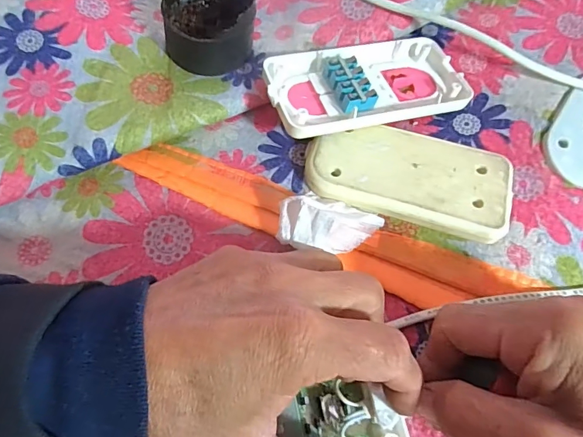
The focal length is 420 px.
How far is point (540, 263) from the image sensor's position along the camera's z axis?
0.828 ft

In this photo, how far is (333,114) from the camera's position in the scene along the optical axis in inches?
10.22

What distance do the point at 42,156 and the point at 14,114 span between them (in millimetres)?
32

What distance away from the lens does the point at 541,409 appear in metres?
0.18

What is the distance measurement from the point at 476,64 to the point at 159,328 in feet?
0.88

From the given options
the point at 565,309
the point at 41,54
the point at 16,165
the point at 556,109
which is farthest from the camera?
the point at 556,109

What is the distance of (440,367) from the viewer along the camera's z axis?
8.38 inches

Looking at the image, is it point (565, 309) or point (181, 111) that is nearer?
point (565, 309)

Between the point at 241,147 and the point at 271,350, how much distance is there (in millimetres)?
143

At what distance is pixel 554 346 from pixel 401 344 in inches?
2.15

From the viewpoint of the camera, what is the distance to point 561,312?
0.584 feet

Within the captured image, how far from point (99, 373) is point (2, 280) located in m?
0.08

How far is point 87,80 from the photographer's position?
0.796ft

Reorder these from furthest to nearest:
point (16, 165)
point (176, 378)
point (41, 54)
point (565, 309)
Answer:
1. point (41, 54)
2. point (16, 165)
3. point (565, 309)
4. point (176, 378)

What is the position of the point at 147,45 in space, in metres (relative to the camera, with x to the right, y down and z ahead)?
(-0.096, -0.115, 0.268)

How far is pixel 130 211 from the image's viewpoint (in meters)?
0.25

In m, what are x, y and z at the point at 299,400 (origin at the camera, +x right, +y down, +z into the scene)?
(0.003, 0.091, 0.218)

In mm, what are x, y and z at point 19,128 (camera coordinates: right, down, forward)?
(-155, -51, 223)

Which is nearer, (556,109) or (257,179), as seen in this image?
(257,179)

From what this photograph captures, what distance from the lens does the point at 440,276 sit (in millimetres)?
245

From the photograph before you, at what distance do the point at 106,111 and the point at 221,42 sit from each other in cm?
8.1

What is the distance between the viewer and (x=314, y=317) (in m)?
0.17
